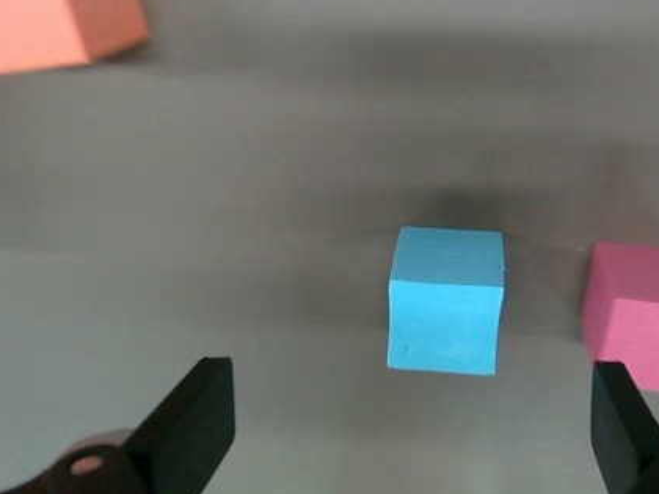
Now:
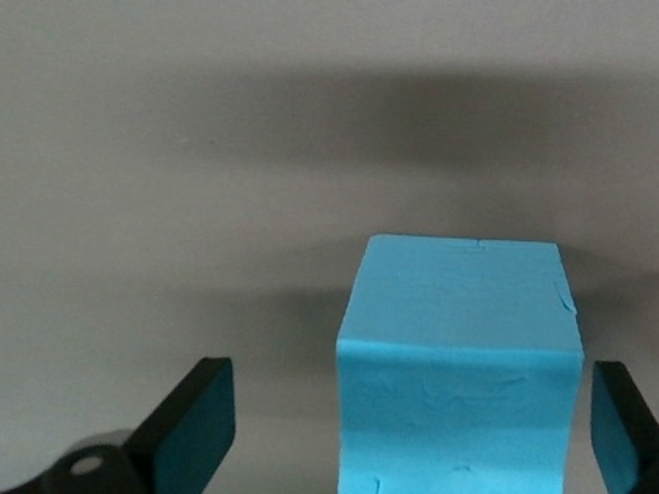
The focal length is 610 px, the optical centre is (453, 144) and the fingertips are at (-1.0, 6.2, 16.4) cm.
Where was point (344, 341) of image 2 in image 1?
[392, 280]
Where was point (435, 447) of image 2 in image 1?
[435, 332]
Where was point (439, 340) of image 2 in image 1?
[437, 281]
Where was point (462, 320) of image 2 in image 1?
[448, 271]
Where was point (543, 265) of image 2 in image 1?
[492, 244]
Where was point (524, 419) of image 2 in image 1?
[477, 319]
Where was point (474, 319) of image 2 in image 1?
[455, 271]
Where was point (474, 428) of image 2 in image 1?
[454, 323]
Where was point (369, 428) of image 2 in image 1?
[403, 322]
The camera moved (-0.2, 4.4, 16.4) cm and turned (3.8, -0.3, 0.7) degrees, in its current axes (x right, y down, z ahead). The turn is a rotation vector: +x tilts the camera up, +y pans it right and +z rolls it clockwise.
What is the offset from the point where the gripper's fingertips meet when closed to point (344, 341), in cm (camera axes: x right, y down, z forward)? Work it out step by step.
In image 1: (392, 280)
Lens distortion: small
Corrected for the turn = (392, 280) rotated by (-3.8, 0.3, -0.7) degrees = (396, 324)
Shift in x = 396 − 344 = 52 px
Pixels from centre = 396 − 453 = -57 px
Depth = (focal length × move right − pixels from centre × move ahead) / shift = (610 × (-0.2) − (-57) × 16.4) / 52 = (-122 − (-934.8)) / 52 = 812.8 / 52 = 15.6 cm
Right of the camera = (x − centre x) × depth / focal length = (344 − 453) × 15.6 / 610 = -2.8 cm
Down from the camera = (y − centre y) × depth / focal length = (341 − 144) × 15.6 / 610 = 5.0 cm
From the fingertips = (right, down, depth) − fingertips = (-2.8, 5.0, 15.6) − (-1.0, 6.2, 16.4) = (-1.8, -1.2, -0.8) cm
Between the fingers? maybe
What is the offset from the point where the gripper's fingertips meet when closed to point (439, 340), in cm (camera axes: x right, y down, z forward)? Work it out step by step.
In image 1: (437, 281)
Lens distortion: small, but the shift is too small to rely on once the turn is undone
Depth by eye ≈ 15.0 cm
Right of the camera = (x − centre x) × depth / focal length = (439 − 453) × 15.0 / 610 = -0.3 cm
Down from the camera = (y − centre y) × depth / focal length = (340 − 144) × 15.0 / 610 = 4.8 cm
From the fingertips = (right, down, depth) − fingertips = (-0.3, 4.8, 15.0) − (-1.0, 6.2, 16.4) = (0.7, -1.4, -1.4) cm
Between the fingers? maybe
